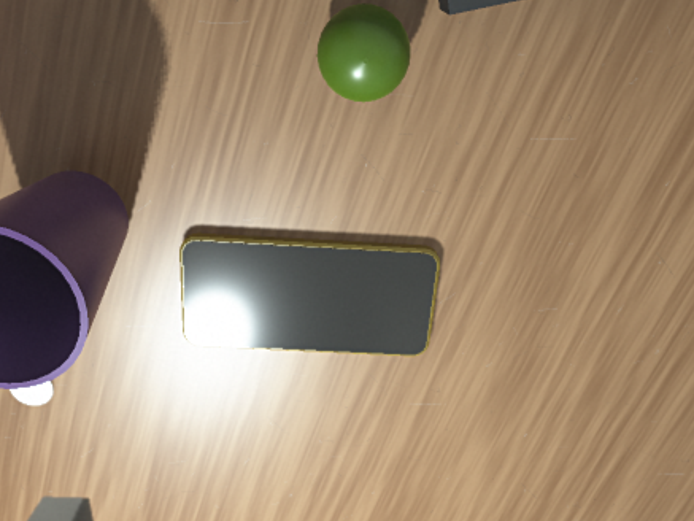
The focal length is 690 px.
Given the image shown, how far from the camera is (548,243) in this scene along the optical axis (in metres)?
0.384

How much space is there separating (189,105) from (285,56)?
0.177 ft

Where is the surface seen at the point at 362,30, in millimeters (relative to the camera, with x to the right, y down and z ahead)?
(7, -98, 299)

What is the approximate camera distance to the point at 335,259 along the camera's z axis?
1.235 ft

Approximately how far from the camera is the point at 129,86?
345 mm

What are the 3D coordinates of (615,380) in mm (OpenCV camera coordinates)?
(164, 73, 422)

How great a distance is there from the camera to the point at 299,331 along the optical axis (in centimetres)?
39.4

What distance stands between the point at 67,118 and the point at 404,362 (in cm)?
22.9

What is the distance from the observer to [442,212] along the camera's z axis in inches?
14.78

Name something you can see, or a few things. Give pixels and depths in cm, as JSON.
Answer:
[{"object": "cup", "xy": [8, 286], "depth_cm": 33.6}, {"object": "phone", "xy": [307, 294], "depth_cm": 38.5}, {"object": "ball", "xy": [364, 53], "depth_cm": 30.0}, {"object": "coin", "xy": [35, 394], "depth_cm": 41.5}]

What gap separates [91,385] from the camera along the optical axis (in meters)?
0.416

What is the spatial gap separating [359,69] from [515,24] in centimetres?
8.8

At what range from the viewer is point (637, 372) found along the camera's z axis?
0.420 meters

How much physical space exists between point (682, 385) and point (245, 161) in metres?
0.296

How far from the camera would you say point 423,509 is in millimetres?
461
